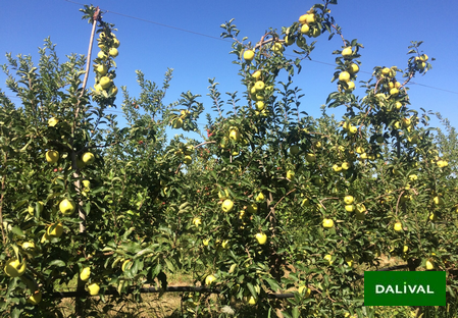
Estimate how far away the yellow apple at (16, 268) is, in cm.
147.9
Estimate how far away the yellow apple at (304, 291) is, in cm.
215.7
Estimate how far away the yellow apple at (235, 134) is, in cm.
226.1
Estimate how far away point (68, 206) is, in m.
1.705
